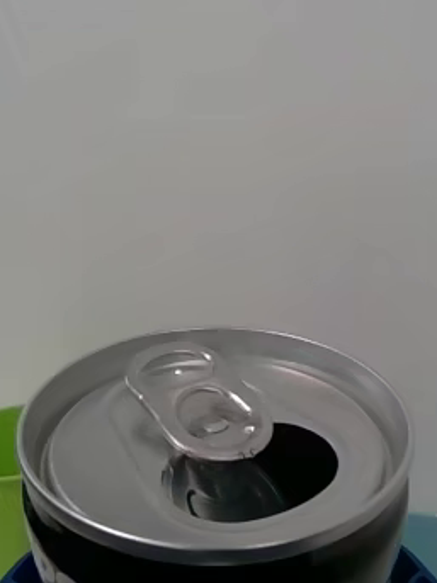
1. Distance of the surface at [131, 184] from the lens?
a. 54.0cm
b. 76.2cm
a.
2. Tell me the distance from the viewpoint to the surface at [405, 63].
a. 37.5cm
b. 23.6cm
a.
3. how far away is the surface at [415, 226] from the surface at [405, 63]
a. 9.0cm
b. 4.1cm
a.
4. Please tell me the depth of the surface at [209, 316] as seen from the camera.
a. 50.6cm
b. 26.5cm
c. 96.7cm
d. 13.8cm
a.
